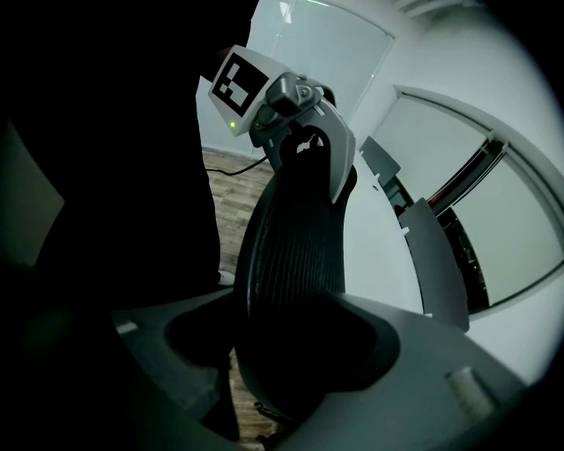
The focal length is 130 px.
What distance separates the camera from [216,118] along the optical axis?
58.29 inches

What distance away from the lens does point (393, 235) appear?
685 mm

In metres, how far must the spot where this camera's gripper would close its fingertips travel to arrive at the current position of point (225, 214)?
1.353

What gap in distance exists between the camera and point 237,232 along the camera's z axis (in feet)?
4.070

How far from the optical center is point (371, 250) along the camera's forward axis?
564 millimetres

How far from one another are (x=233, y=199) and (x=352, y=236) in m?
1.280

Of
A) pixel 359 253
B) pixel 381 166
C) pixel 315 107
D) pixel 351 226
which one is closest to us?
pixel 315 107

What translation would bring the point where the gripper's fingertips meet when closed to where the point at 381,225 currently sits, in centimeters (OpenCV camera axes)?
(60.4, -4.4, 59.8)

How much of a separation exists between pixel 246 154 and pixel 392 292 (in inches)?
90.87

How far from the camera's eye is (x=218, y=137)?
1.716m

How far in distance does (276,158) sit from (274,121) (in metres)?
0.045

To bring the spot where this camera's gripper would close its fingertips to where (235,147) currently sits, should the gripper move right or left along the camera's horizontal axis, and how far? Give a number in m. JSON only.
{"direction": "left", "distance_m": 0.740}

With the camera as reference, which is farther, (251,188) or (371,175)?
(251,188)

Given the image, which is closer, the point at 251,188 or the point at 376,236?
the point at 376,236

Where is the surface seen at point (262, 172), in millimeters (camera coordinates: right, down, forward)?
(-307, -743, 1826)

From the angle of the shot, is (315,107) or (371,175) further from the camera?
(371,175)

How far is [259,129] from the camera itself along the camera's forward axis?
0.459ft

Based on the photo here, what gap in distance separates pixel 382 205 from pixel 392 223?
0.157 m

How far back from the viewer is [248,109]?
10.8 cm

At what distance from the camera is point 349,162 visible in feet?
0.395

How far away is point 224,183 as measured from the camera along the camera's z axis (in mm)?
1531

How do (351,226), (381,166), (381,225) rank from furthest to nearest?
(381,166) > (381,225) > (351,226)

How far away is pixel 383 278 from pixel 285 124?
68.4 centimetres

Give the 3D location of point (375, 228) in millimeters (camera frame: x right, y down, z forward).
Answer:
(528, 28, 669)

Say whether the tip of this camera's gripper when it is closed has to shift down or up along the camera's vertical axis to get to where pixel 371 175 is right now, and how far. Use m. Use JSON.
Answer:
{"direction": "up", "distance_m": 0.518}

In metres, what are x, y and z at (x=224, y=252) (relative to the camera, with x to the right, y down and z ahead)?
(-0.531, 0.258, 1.116)

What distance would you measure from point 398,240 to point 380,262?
1.010 feet
